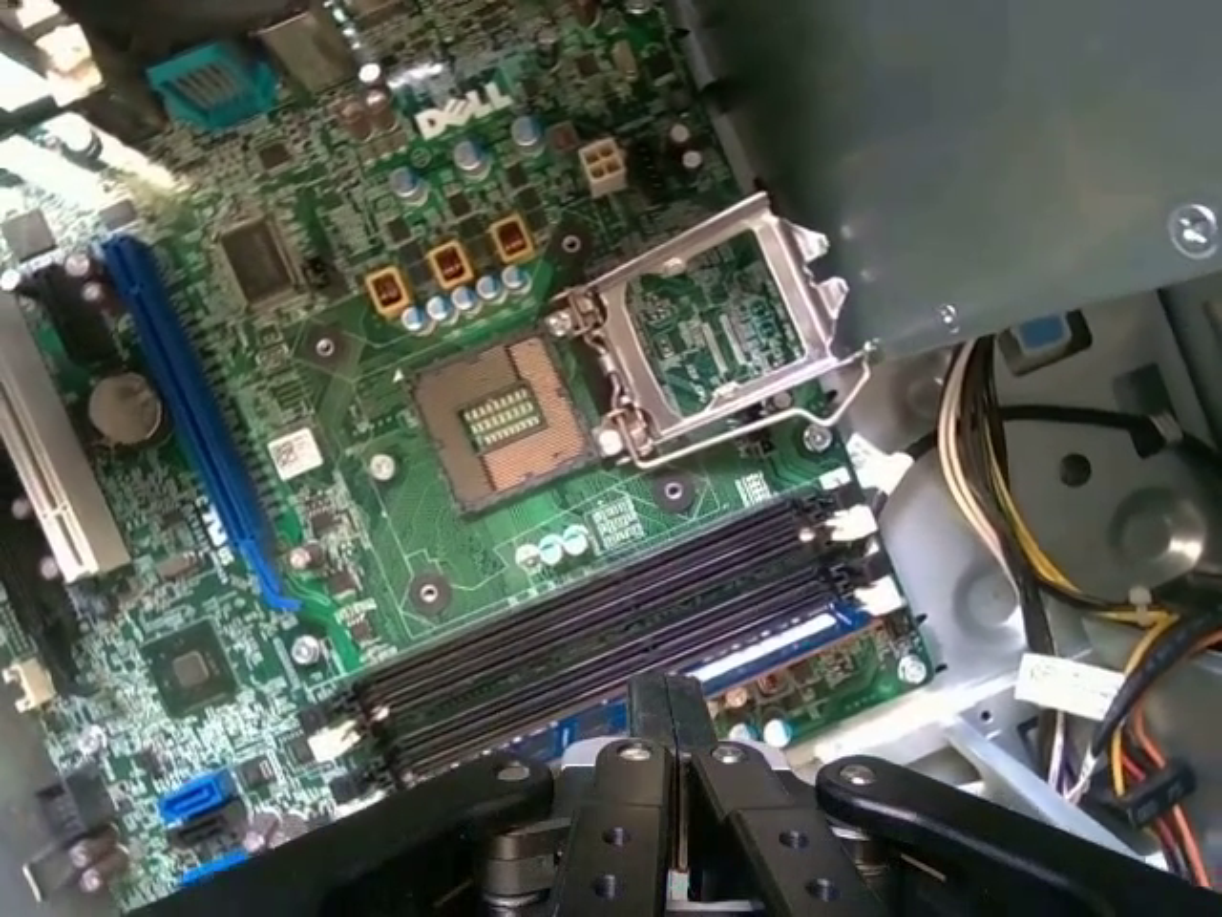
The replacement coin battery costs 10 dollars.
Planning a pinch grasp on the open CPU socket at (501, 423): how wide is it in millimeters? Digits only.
40

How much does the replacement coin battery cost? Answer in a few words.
10 dollars

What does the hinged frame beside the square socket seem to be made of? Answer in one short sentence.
It seems to be made of silver-coloured metal.

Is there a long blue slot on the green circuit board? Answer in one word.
Yes

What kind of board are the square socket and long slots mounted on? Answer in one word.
Motherboard

